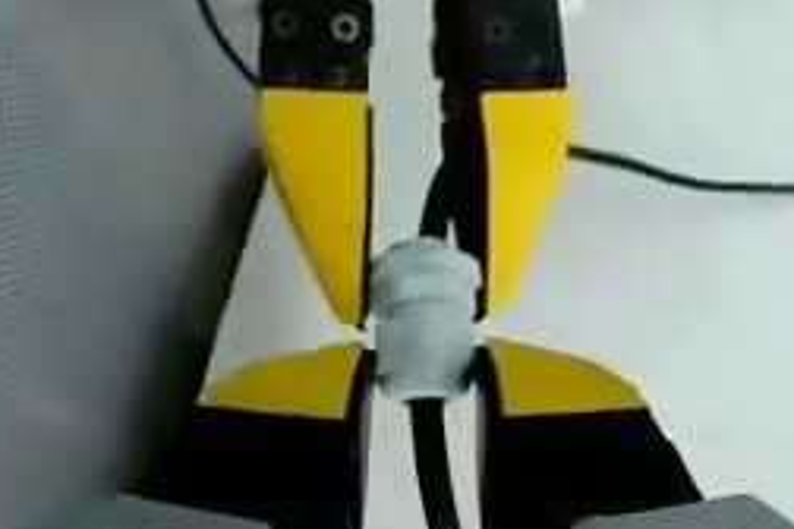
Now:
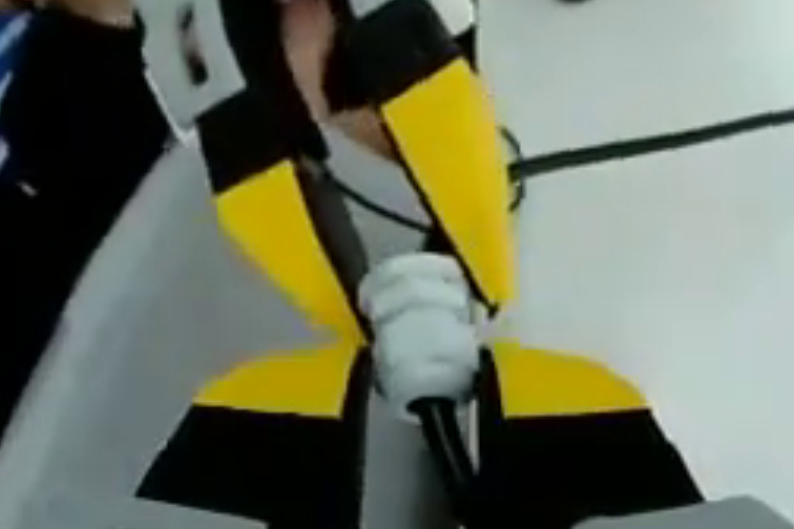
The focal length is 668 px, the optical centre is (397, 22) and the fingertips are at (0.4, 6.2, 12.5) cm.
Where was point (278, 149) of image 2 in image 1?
[345, 65]
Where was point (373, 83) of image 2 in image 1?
[478, 61]
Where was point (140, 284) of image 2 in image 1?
out of view
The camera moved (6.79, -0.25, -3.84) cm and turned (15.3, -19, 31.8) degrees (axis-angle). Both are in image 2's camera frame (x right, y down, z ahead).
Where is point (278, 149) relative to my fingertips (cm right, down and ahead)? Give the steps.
Match in image 1: (345, 65)
Lens distortion: small
Corrected for the turn = (345, 65) rotated by (-15.3, 19, -31.8) degrees = (650, 208)
Shift in x = 650 − 278 = 372 px
Pixels from centre = 650 − 397 = 253 px
Depth = (focal length × move right − pixels from centre × move ahead) / shift = (668 × 6.79 − 253 × (-3.84)) / 372 = (4535.72 − (-971.52)) / 372 = 5507.24 / 372 = 14.8 cm
Right of the camera = (x − centre x) × depth / focal length = (278 − 397) × 14.8 / 668 = -2.6 cm
Down from the camera = (y − centre y) × depth / focal length = (149 − 22) × 14.8 / 668 = 2.8 cm
Offset = (right, down, depth) − fingertips = (-2.6, 2.8, 14.8) − (0.4, 6.2, 12.5) = (-3.0, -3.4, 2.3) cm
Would the fingertips close on that exact spot? no
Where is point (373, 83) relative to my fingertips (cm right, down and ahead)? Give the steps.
Match in image 1: (478, 61)
Lens distortion: small
Corrected for the turn = (478, 61) rotated by (-15.3, 19, -31.8) degrees = (784, 129)
Shift in x = 784 − 373 = 411 px
Pixels from centre = 784 − 397 = 387 px
Depth = (focal length × move right − pixels from centre × move ahead) / shift = (668 × 6.79 − 387 × (-3.84)) / 411 = (4535.72 − (-1486.08)) / 411 = 6021.8 / 411 = 14.7 cm
Right of the camera = (x − centre x) × depth / focal length = (373 − 397) × 14.7 / 668 = -0.5 cm
Down from the camera = (y − centre y) × depth / focal length = (83 − 22) × 14.7 / 668 = 1.3 cm
Offset = (right, down, depth) − fingertips = (-0.5, 1.3, 14.7) − (0.4, 6.2, 12.5) = (-0.9, -4.9, 2.2) cm
Would the fingertips close on that exact spot? no
